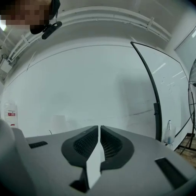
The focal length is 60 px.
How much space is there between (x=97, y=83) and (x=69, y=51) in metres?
0.818

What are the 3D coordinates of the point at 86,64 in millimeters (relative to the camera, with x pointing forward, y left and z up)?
(676, 147, 424)

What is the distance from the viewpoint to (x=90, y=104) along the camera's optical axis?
55.7 centimetres

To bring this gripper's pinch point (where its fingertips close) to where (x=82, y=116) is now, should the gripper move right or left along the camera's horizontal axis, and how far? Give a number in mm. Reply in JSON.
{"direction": "left", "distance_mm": 142}

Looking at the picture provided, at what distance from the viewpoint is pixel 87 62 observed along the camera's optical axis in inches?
27.08

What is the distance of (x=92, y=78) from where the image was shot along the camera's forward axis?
62.5cm

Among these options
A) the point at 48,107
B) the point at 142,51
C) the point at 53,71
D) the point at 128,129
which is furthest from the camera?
the point at 142,51

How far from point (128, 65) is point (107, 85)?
43.9 centimetres

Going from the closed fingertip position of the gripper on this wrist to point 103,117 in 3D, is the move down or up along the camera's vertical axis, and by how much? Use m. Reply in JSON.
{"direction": "down", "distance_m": 0.133}

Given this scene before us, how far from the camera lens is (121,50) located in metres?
0.751

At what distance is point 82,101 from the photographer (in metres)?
0.565

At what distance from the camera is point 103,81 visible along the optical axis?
2.005ft

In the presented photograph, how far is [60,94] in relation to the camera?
0.589m

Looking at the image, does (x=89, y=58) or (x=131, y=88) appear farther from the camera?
(x=89, y=58)

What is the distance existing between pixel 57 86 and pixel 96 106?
52.8 cm

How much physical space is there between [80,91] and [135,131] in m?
0.709

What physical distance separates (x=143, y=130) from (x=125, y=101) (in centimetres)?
38.6

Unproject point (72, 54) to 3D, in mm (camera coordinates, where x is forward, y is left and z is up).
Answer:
(748, 410, 693)

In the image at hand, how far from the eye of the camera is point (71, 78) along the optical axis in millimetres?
634

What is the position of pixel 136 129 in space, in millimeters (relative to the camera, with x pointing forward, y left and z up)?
(480, -391, -331)

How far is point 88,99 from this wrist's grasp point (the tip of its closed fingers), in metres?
0.473

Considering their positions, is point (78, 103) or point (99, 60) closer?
point (78, 103)

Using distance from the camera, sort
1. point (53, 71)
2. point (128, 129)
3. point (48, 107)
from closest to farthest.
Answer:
point (128, 129) < point (48, 107) < point (53, 71)

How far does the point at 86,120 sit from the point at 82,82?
1.330 feet

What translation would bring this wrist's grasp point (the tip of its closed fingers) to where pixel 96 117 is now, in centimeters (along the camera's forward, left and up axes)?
(41.9, 1.4, -12.9)

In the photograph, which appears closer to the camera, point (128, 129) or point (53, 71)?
point (128, 129)

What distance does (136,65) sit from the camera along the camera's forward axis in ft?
2.192
